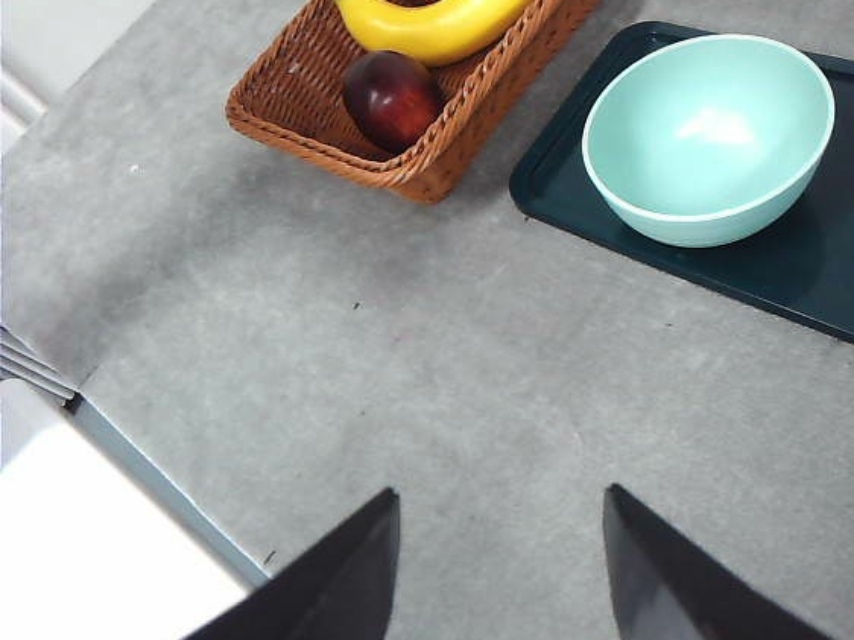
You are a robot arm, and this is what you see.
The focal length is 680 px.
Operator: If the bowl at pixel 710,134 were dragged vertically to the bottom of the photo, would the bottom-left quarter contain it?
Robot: No
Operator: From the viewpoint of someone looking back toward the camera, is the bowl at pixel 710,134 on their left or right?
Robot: Left
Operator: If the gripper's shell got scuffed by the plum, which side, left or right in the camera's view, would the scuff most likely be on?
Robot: Left
